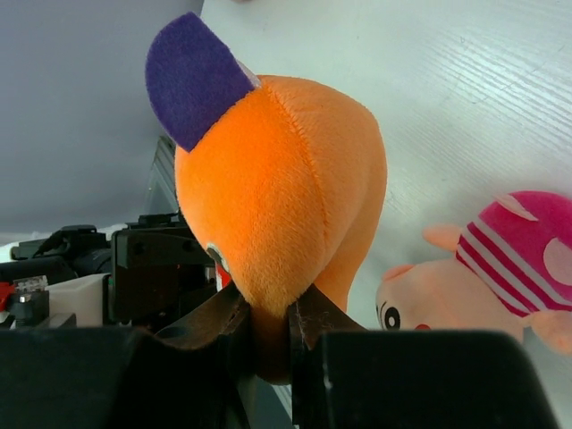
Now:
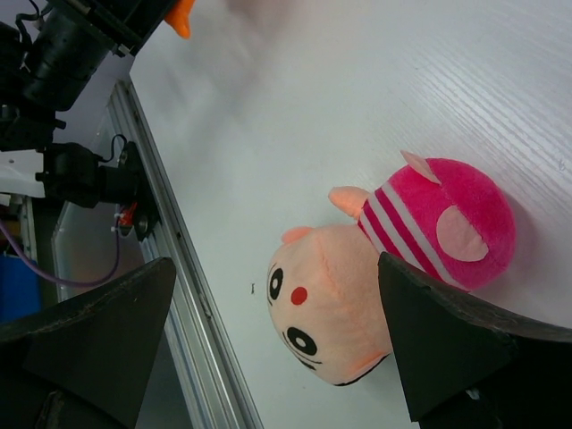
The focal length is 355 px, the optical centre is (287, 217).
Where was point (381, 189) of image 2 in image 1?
[474, 226]
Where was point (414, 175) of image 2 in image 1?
[507, 213]
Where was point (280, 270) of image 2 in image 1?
[393, 309]
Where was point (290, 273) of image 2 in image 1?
[408, 313]
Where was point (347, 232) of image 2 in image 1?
[452, 269]
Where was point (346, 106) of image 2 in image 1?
[408, 143]
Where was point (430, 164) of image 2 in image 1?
[520, 201]
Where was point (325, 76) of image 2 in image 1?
[380, 116]
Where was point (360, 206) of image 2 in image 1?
[456, 241]
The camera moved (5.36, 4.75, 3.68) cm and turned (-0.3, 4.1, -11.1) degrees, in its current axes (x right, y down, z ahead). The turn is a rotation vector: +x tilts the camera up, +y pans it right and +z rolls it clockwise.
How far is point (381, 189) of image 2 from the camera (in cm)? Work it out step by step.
In image 1: (474, 226)
Lens distortion: small
With the camera's turn undone = (474, 226) rotated by (0.3, -4.1, 11.1) degrees = (438, 256)
Parallax in y = 256 - 189 = 67 px
Pixels from centre = 256 - 217 = 39 px
Depth = (focal length · move down - pixels from centre · move ahead) / parallax = (355 · 4.75 - 39 · 3.68) / 67 = (1686.25 - 143.52) / 67 = 1542.73 / 67 = 23.0 cm
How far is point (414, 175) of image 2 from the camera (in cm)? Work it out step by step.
In image 1: (507, 213)
Lens distortion: small
With the camera's turn undone = (507, 213) rotated by (0.3, -4.1, 11.1) degrees = (470, 250)
Parallax in y = 250 - 175 = 75 px
Pixels from centre = 250 - 217 = 33 px
Depth = (focal length · move down - pixels from centre · move ahead) / parallax = (355 · 4.75 - 33 · 3.68) / 75 = (1686.25 - 121.44) / 75 = 1564.81 / 75 = 20.9 cm
